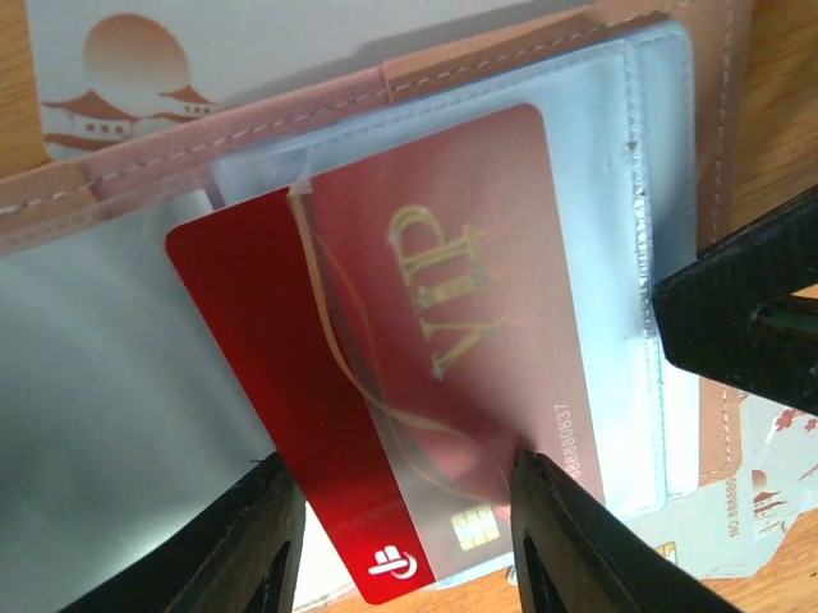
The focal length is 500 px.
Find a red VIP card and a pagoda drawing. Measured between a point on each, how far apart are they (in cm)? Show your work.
Red VIP card: pixel (387, 309), depth ~ 7.9 cm
Pagoda drawing: pixel (95, 124), depth ~ 6.8 cm
Difference in the image plane ~ 4.7 cm
Depth difference = 7.9 - 6.8 = 1.1 cm
Straight-line distance = sqrt(difference in the image plane**2 + depth difference**2) = sqrt(4.7**2 + 1.1**2) = 4.8 cm
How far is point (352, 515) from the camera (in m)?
0.094
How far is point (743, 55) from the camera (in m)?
0.084
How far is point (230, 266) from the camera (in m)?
0.071
